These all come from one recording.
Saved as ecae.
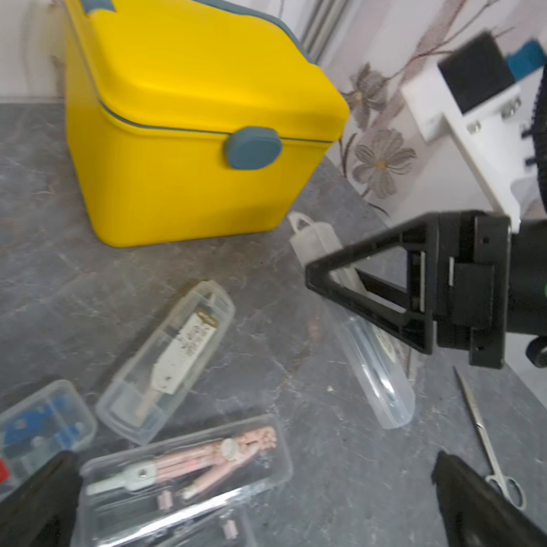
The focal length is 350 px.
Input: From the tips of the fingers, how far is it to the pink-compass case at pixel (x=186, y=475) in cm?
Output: 16.2
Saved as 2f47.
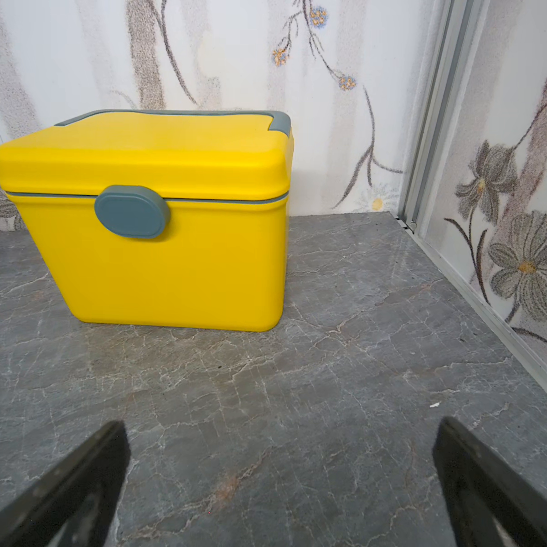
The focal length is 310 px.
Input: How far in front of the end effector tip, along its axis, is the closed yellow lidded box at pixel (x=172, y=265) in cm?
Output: 14.8
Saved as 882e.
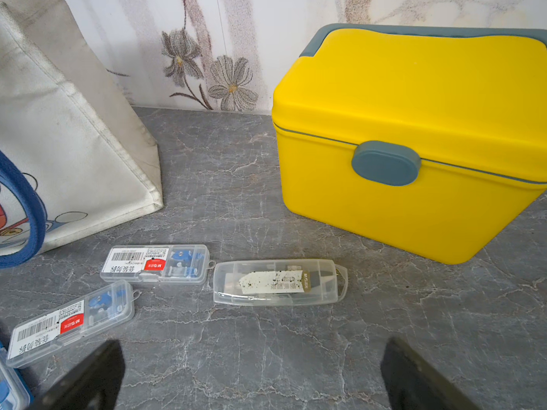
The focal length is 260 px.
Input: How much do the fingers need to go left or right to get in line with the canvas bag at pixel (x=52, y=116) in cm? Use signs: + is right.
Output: -18.7
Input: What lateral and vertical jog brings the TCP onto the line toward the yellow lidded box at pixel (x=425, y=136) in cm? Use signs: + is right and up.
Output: (12.1, 4.9)
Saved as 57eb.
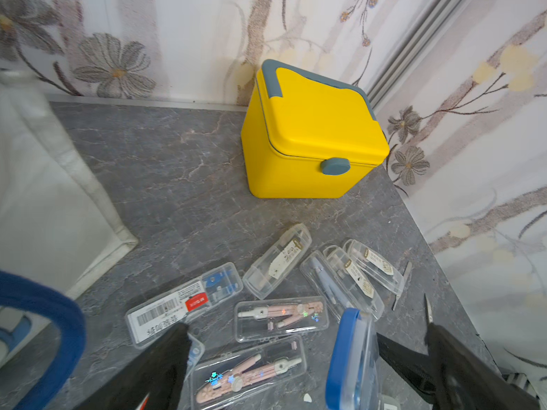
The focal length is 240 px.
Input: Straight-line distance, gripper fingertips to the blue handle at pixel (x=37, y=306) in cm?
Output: 14.3
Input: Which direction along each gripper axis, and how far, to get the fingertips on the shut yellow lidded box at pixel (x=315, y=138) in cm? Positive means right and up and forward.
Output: (1.0, 1.7, 24.9)
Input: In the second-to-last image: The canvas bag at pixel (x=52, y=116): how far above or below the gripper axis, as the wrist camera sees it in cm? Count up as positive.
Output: 5.1
